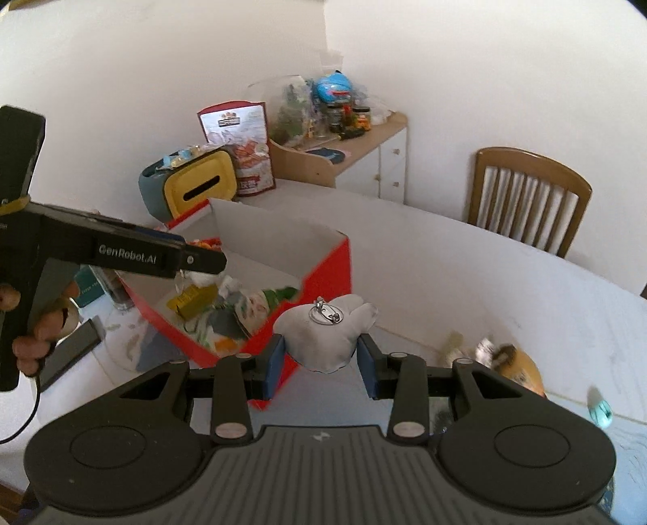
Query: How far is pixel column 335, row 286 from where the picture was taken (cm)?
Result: approximately 37.3 centimetres
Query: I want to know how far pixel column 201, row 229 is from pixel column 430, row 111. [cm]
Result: approximately 96.4 centimetres
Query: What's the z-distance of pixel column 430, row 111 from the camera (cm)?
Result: approximately 99.2 centimetres
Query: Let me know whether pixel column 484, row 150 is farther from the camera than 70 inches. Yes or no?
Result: no
